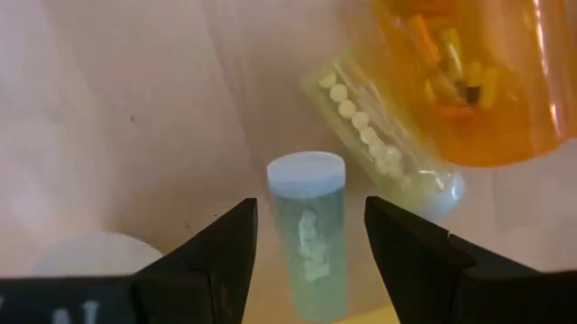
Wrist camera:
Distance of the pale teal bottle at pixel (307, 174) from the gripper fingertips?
1.8 centimetres
